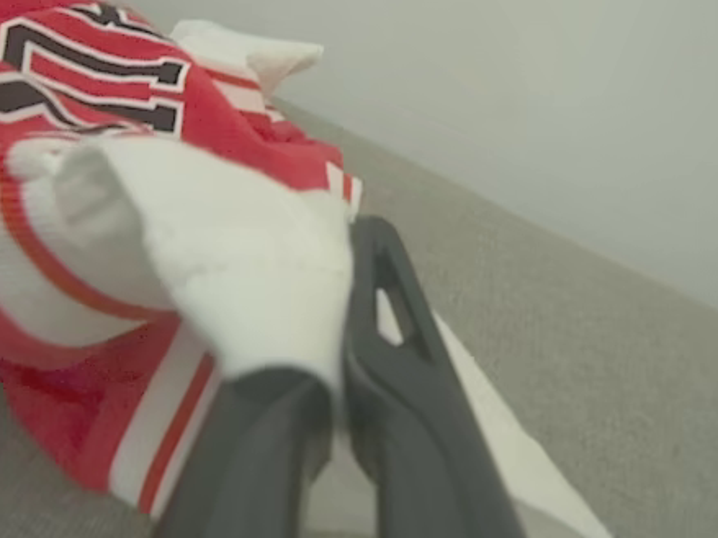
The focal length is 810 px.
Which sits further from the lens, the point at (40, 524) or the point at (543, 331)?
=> point at (543, 331)
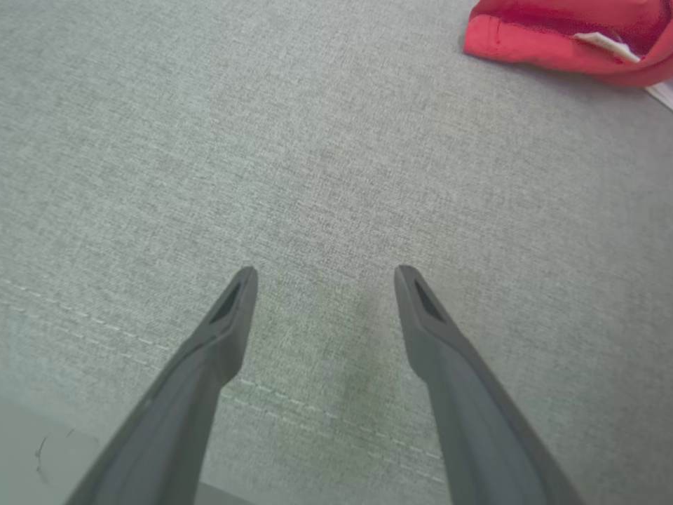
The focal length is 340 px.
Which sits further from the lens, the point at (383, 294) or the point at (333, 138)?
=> point at (333, 138)
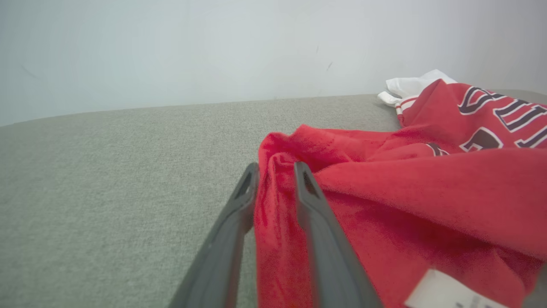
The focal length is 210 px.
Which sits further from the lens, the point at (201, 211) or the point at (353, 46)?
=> point at (353, 46)
